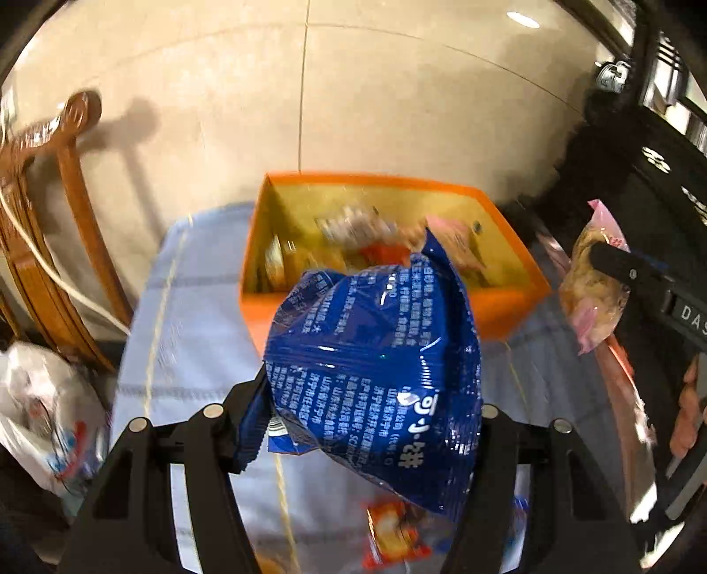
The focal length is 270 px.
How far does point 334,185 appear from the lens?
13.57 inches

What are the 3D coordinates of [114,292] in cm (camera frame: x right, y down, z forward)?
(-35.9, 0.0, 30.4)

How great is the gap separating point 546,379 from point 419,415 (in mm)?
362

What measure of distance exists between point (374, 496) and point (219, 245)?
39.6 cm

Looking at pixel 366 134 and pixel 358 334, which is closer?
pixel 358 334

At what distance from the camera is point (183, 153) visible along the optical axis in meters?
0.331

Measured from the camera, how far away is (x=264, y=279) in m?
0.261

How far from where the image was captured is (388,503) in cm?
19.4

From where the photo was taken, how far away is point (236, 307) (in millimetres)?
322

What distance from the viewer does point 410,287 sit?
0.092m

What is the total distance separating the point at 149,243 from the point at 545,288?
26.11 inches

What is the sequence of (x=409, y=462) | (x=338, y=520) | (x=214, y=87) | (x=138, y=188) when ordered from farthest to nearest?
(x=138, y=188)
(x=214, y=87)
(x=338, y=520)
(x=409, y=462)

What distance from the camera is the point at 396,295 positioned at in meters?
0.093

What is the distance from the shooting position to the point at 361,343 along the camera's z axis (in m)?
0.085

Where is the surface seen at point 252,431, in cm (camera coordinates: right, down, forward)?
(-3.1, 4.4, 7.5)

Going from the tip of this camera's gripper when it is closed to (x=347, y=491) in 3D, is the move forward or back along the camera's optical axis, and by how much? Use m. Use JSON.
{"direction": "forward", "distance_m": 0.070}

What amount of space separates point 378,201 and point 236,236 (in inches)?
9.07

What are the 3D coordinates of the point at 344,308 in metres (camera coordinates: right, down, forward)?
(-0.002, 0.006, 0.096)

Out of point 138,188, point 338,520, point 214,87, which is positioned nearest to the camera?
point 338,520

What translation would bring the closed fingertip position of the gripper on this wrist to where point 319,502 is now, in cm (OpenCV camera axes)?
(-2.6, 15.3, 5.9)

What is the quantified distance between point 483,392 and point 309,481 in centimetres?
21.8

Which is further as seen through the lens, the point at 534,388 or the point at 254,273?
the point at 534,388

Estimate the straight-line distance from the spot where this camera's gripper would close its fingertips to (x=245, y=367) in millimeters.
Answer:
186

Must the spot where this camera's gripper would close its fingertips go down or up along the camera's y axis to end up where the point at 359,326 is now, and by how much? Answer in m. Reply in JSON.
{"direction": "up", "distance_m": 0.024}

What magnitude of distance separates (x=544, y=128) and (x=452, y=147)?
20.6 centimetres

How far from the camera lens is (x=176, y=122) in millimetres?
290
